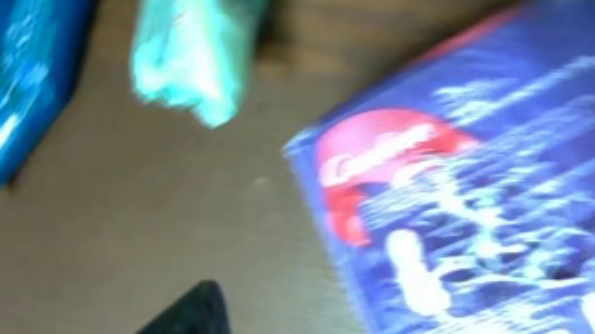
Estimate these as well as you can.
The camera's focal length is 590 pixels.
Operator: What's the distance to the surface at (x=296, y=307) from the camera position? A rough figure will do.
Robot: It's about 0.29 meters away.
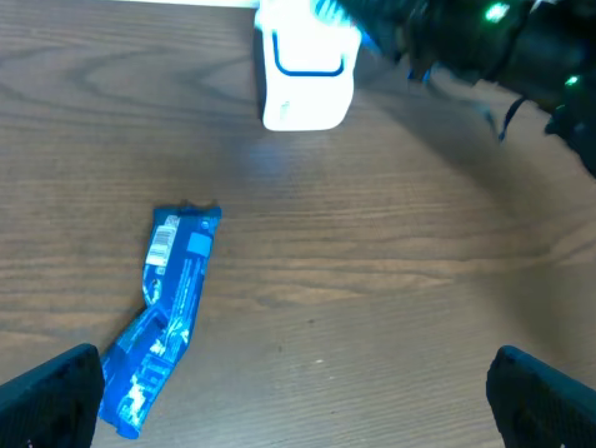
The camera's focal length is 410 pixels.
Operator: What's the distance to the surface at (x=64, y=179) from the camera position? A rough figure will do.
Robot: It's about 0.36 meters away.
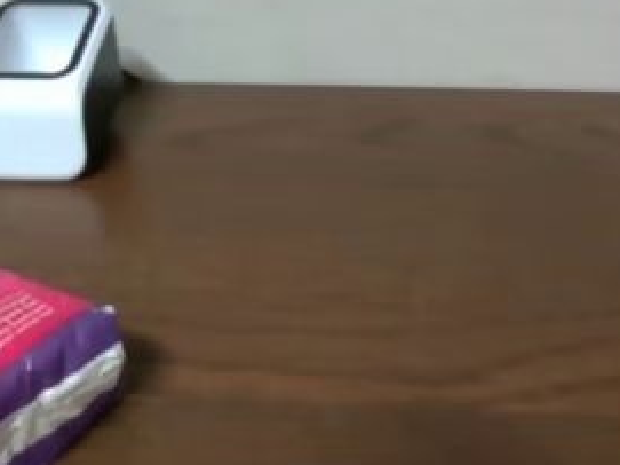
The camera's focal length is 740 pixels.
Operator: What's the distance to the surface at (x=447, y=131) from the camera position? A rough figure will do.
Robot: It's about 0.53 meters away.
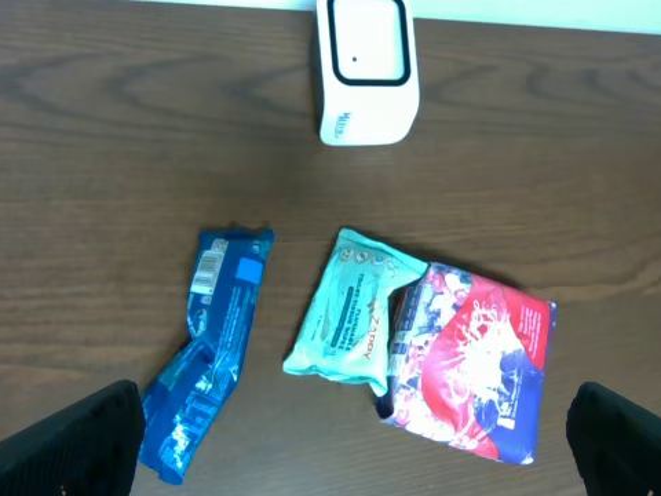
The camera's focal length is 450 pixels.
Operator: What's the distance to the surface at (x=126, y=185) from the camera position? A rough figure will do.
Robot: It's about 0.38 meters away.
